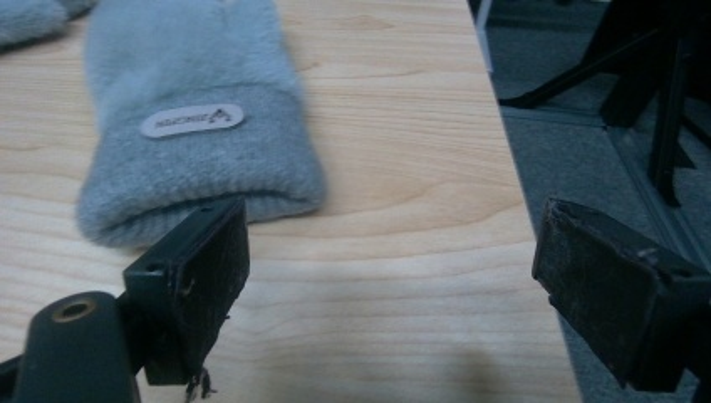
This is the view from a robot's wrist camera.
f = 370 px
The point at (478, 291) or the point at (592, 120): which one is nearer the camera? -> The point at (478, 291) is closer to the camera.
Using depth, how far is the point at (235, 334) from the point at (592, 120)? -> About 136.2 centimeters.
please estimate depth for the point at (170, 37) -> It's about 17.6 centimeters away.
